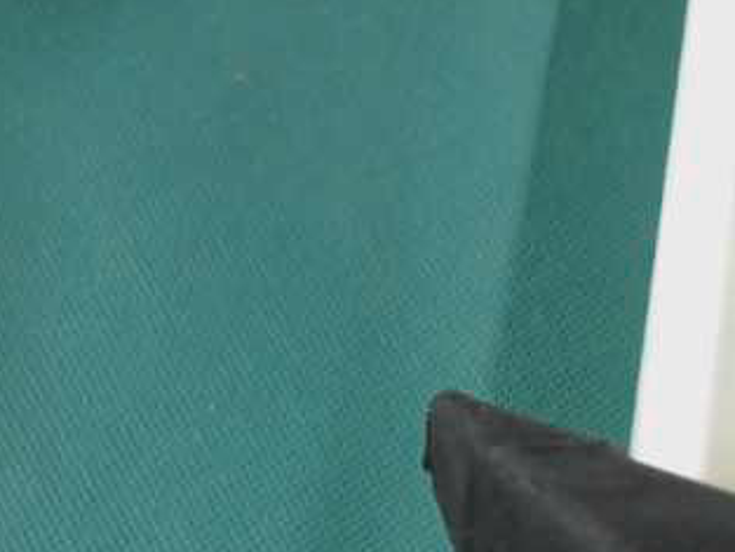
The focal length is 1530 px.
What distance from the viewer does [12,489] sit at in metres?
0.231

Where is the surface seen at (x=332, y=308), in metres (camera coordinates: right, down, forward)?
(-0.006, 0.005, 0.253)

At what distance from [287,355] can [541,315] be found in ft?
0.144

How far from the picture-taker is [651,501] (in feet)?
0.375

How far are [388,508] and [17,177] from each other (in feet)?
0.268

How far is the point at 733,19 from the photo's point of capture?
239 millimetres

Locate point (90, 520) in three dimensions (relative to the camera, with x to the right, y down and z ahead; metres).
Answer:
(-0.043, 0.038, 0.232)

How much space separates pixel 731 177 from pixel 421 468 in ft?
0.215

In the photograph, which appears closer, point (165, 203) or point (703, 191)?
point (703, 191)

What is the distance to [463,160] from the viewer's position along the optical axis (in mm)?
268

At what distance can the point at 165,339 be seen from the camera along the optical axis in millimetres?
245

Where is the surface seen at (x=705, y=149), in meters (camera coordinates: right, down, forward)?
(0.049, -0.018, 0.228)

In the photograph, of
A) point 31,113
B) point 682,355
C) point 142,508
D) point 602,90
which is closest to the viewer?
point 682,355

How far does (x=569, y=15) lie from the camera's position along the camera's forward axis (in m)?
0.283

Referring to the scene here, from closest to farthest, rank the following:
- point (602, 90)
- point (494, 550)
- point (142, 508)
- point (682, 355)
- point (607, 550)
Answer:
point (607, 550) → point (494, 550) → point (682, 355) → point (142, 508) → point (602, 90)

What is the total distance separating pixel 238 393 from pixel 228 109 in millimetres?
51

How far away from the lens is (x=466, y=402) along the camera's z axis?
14.6cm

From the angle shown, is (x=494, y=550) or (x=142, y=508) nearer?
(x=494, y=550)

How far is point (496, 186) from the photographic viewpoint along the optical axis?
267 millimetres

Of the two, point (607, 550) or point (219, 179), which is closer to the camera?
point (607, 550)

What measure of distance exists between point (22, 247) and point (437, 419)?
0.371 ft

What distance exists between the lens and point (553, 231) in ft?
0.872
